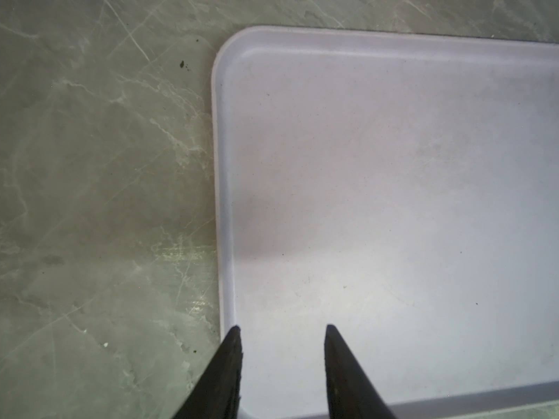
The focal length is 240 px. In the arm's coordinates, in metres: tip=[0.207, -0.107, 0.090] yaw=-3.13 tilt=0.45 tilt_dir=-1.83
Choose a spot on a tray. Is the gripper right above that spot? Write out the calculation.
Tray: pixel (421, 164)
Where the gripper would land: (267, 276)
Error right in the image ≈ 0.119 m
Error up in the image ≈ 0.078 m
Image right, in the arm's axes = (cos(yaw), sin(yaw)) = (cos(-3.13), sin(-3.13)) = (-1.000, -0.012)
Image up, in the arm's axes = (-sin(yaw), cos(yaw)) = (0.012, -1.000)
Move = error right · image right + error up · image up = 0.119 · (-1.000, -0.012) + 0.078 · (0.012, -1.000) = (-0.118, -0.079) m
Goal = tip + move = (0.207, -0.107) + (-0.118, -0.079) = (0.089, -0.186) m
Distance to move = √((-0.118)² + (-0.079)²) = 0.142 m
Lined up (within 0.02 m)? 0.142 ≥ 0.02, so no
